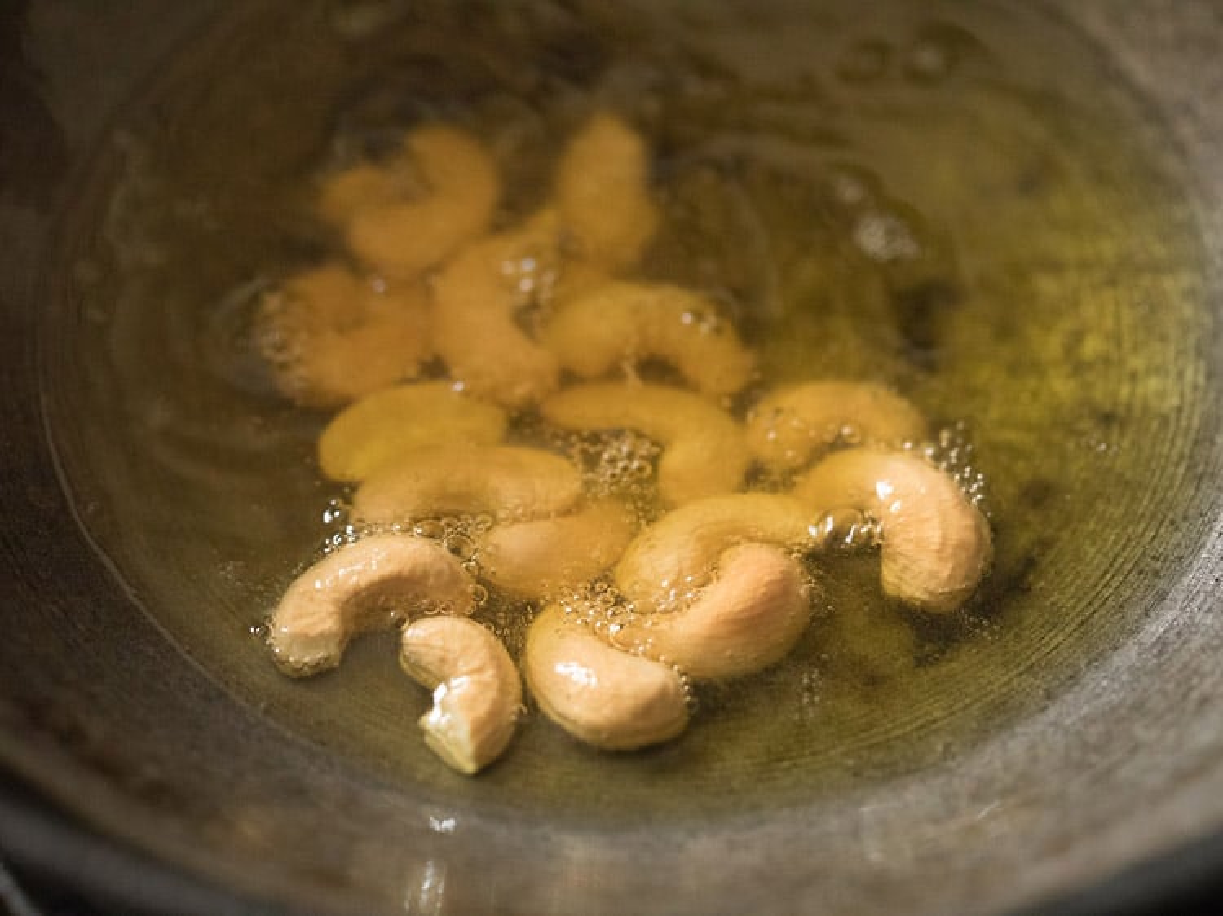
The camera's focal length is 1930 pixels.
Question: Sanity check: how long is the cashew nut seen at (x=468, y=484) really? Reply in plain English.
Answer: At full length, the cashew nut seen at (x=468, y=484) measures close to 2.6 cm.

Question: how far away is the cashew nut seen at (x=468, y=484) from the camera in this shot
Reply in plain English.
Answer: The cashew nut seen at (x=468, y=484) has a depth from the camera of 22.0 cm.

